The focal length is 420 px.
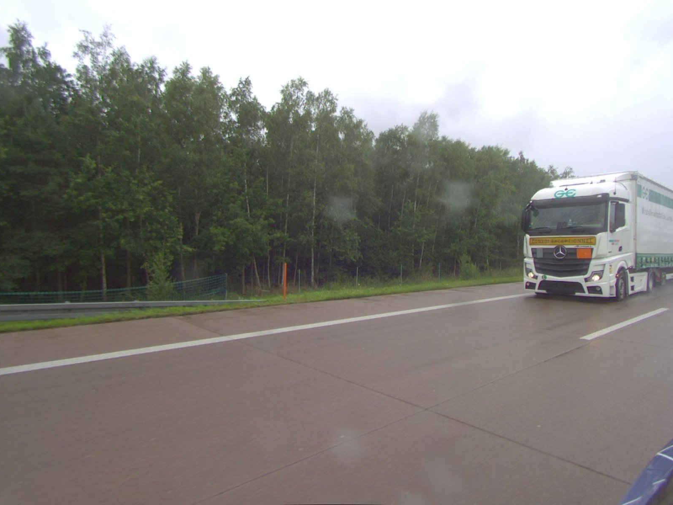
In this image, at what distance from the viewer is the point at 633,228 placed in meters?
13.1

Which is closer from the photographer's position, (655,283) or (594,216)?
(594,216)

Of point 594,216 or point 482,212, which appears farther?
point 482,212

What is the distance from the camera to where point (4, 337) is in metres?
7.15

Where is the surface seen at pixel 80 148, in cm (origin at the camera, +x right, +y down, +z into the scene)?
(-1404, -548, 2279)

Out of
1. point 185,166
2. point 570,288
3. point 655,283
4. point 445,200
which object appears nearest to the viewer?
point 570,288

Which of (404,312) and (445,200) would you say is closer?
(404,312)

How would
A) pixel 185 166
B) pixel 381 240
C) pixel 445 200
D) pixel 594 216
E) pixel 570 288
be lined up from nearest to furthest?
pixel 570 288
pixel 594 216
pixel 185 166
pixel 381 240
pixel 445 200

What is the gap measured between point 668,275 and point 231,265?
2674 centimetres

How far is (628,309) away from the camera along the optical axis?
1063cm

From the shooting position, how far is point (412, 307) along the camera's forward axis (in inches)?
416

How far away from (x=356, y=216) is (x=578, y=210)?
961 inches

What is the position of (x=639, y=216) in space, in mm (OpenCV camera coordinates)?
(9842, -1125, 13579)

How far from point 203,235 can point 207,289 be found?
366cm

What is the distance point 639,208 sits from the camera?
13.6 m

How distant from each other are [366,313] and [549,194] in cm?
786

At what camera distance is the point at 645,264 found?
13867 mm

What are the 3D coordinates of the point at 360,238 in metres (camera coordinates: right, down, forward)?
(1.90, -1.04, 33.29)

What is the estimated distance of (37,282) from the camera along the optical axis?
76.5ft

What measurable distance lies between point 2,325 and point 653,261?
1873 centimetres

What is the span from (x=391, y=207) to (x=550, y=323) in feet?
133

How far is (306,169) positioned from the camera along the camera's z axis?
109 ft

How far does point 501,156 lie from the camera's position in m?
47.2
